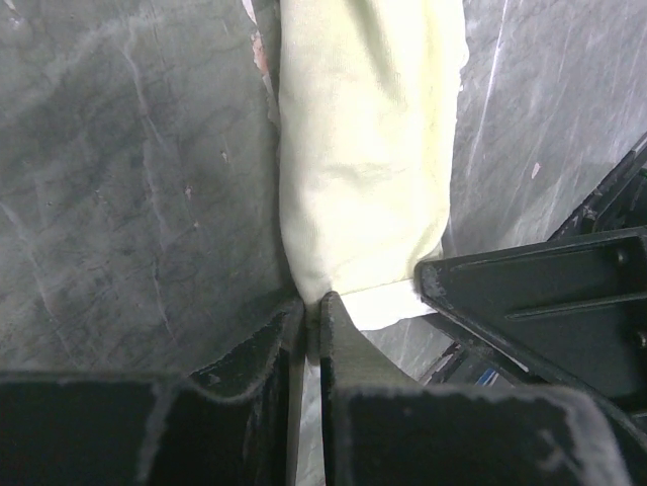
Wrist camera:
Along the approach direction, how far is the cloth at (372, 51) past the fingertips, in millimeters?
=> 45
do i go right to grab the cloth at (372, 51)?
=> Yes
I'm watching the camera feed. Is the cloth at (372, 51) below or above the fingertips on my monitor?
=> Above
